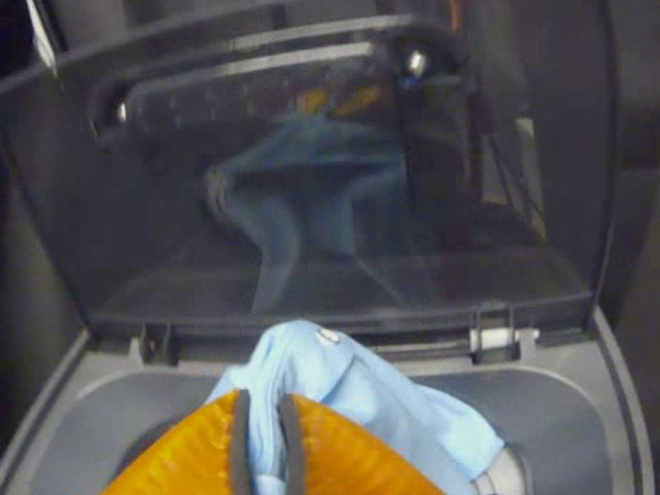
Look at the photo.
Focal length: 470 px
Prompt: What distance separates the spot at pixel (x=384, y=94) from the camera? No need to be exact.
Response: 19 cm

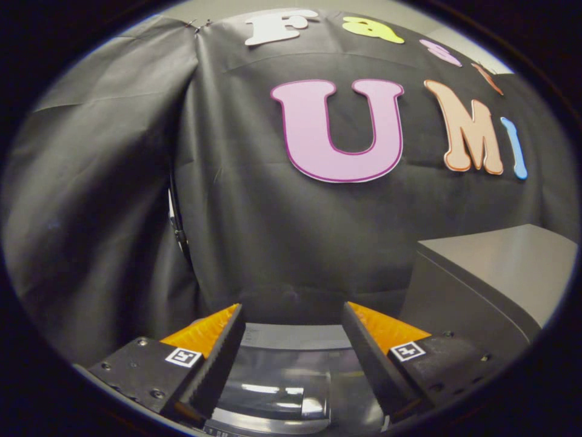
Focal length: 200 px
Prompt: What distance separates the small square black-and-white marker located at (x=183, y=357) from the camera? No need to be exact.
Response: 6 cm

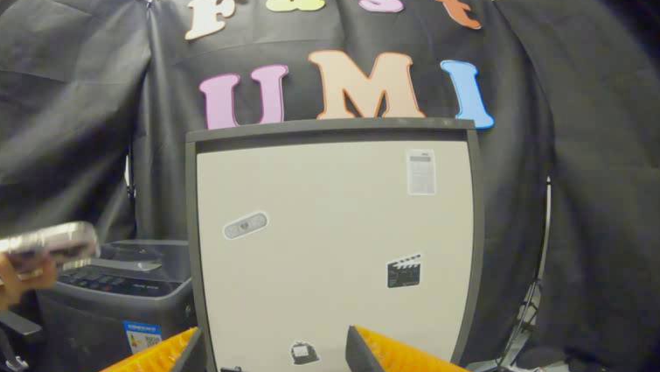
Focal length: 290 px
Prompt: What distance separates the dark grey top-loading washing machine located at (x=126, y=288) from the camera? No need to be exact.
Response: 29 cm

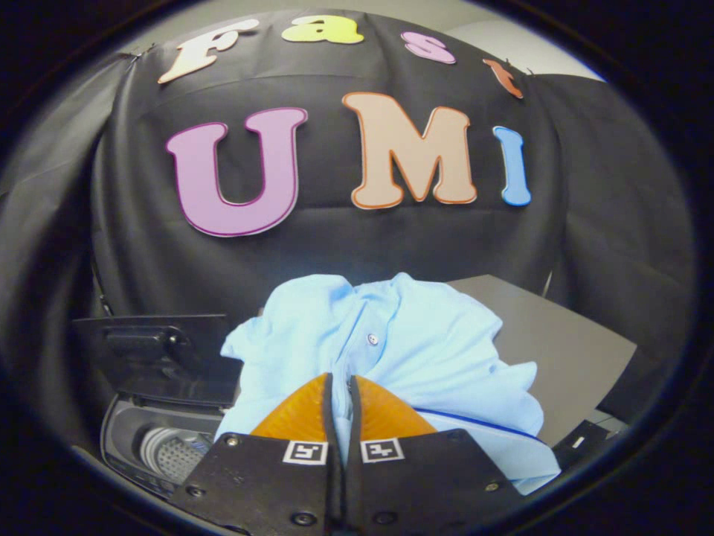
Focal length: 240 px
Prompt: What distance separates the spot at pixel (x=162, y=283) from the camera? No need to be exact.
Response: 43 cm

